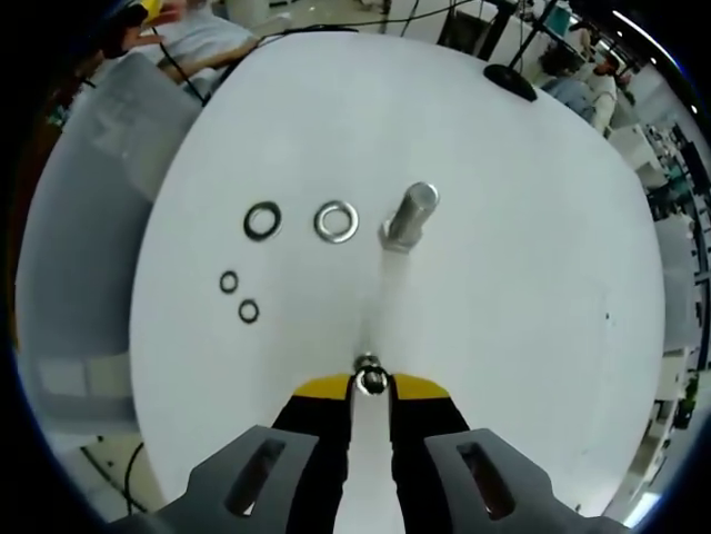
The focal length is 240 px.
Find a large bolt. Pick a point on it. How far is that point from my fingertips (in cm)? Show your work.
Where the fingertips would meet: pixel (369, 379), depth ≈ 12.5 cm
Large bolt: pixel (410, 217), depth ≈ 13.3 cm
Forward = object depth − fingertip depth = 13.3 − 12.5 = 0.8 cm
Right of the fingertips ≈ 2.4 cm
Down from the fingertips ≈ -9.4 cm
Straight-line distance = √(forward² + right² + down²) = √(0.8² + 2.4² + (-9.4)²) = 9.7 cm
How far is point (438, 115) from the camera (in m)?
0.217
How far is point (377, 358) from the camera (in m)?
0.164
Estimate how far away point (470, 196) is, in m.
0.197
